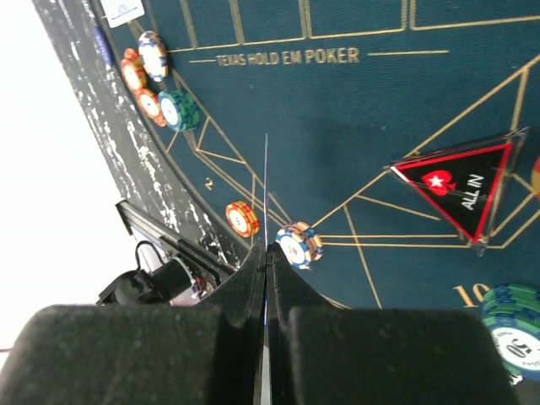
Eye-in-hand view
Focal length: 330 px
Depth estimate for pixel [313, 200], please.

267 mm

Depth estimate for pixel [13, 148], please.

631 mm

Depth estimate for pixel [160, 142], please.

429 mm

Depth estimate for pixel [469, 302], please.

204 mm

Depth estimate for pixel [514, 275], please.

176 mm

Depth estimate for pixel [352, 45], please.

180 mm

